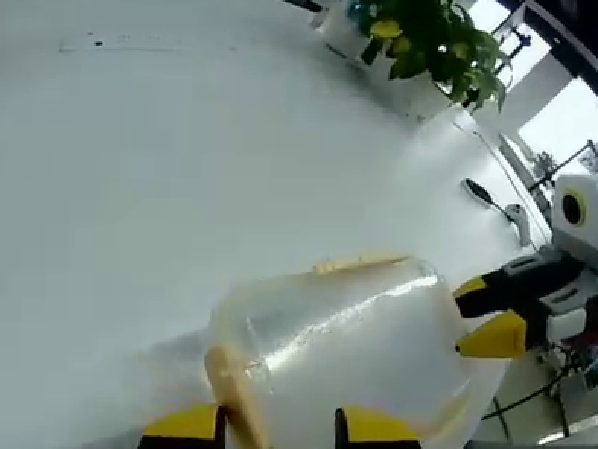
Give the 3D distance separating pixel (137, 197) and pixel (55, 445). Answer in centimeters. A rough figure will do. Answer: Measured point to point, pixel (137, 197) and pixel (55, 445) are 18 centimetres apart.
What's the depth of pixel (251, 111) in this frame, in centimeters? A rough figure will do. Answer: From the lens, pixel (251, 111) is about 36 centimetres away.
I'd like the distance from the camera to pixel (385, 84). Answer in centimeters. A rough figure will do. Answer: Pixel (385, 84) has a depth from the camera of 65 centimetres.
